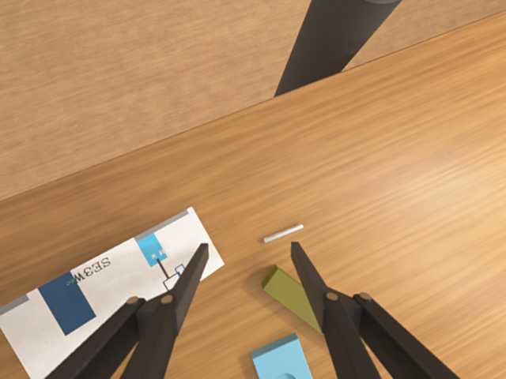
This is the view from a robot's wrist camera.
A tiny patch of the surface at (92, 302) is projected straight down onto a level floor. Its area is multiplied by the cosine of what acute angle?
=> Around 17 deg
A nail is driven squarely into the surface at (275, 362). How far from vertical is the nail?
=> Around 0 deg
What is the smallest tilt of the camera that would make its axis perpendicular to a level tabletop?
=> Around 6 deg
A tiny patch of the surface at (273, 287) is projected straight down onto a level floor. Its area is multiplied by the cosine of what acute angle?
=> Around 0 deg
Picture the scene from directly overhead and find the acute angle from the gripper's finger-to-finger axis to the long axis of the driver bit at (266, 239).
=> Around 20 deg
